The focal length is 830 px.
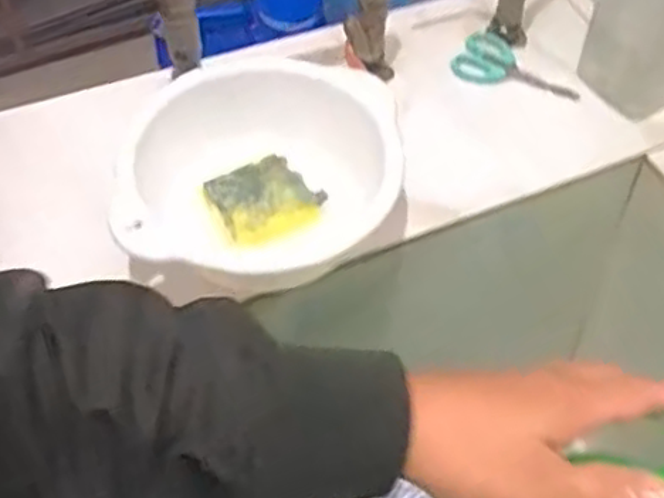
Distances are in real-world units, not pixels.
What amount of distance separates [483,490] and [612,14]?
0.510 meters

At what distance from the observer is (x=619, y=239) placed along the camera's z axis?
2.396 ft

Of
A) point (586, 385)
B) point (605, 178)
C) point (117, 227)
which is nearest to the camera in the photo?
point (586, 385)

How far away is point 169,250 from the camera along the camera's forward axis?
0.563m

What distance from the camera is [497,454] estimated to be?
14.53 inches

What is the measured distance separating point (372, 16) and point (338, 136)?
0.131 metres

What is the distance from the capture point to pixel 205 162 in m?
0.659

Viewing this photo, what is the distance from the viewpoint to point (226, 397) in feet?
1.132

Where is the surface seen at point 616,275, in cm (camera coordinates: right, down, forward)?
(25.8, 2.4, 73.1)

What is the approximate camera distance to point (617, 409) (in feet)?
1.284

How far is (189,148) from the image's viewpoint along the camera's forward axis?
0.652 m

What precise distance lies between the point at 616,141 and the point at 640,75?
0.066 metres

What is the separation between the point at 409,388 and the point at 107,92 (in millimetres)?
490

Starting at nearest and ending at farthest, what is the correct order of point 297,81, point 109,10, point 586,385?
point 586,385 → point 297,81 → point 109,10

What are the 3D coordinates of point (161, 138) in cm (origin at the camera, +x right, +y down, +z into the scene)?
(-13.0, -8.6, 64.4)

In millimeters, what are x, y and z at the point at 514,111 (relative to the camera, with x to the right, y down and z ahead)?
(172, -130, 759)

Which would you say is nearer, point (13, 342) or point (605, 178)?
point (13, 342)

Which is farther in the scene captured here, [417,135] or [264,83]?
[417,135]

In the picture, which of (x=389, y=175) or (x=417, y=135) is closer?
(x=389, y=175)

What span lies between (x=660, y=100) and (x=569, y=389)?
0.466 m

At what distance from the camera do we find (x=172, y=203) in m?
0.629

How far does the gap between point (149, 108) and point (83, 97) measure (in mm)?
138

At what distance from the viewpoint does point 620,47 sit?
736 mm
